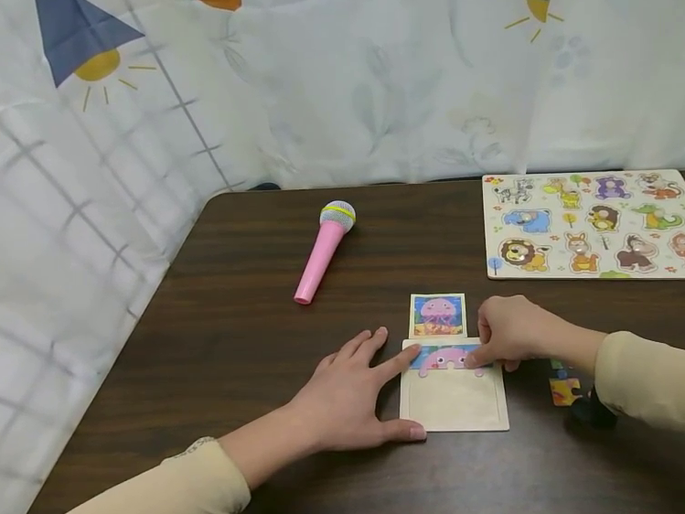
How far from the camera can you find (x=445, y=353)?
1.561ft

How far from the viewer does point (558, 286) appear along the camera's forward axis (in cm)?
49.6

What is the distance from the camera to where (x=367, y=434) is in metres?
0.385

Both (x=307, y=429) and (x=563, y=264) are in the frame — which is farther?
(x=563, y=264)

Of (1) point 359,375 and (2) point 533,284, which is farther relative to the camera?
(2) point 533,284

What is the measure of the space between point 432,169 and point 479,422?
42.1cm

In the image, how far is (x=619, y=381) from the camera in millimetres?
297

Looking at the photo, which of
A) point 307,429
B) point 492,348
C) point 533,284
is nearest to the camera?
point 307,429

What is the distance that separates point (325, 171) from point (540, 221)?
0.353 meters

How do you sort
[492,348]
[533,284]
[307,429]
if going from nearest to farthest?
[307,429] < [492,348] < [533,284]

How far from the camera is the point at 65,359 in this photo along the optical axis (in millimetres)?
505

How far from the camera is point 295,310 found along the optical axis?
1.864ft

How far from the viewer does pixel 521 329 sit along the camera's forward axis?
373 mm

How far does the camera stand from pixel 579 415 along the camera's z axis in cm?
36.5

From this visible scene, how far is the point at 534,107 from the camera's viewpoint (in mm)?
570

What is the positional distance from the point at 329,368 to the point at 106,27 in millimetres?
512

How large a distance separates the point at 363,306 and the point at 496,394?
19.6 centimetres

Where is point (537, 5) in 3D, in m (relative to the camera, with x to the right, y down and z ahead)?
(0.221, -0.321, 0.440)

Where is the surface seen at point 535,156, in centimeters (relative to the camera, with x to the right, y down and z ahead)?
(30.4, -17.6, 62.5)

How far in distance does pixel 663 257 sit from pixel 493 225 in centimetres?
22.2

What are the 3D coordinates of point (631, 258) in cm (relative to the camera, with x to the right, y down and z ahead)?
(37.0, 0.3, 49.7)

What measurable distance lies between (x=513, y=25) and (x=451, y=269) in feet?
1.148

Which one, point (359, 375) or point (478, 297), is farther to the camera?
point (478, 297)
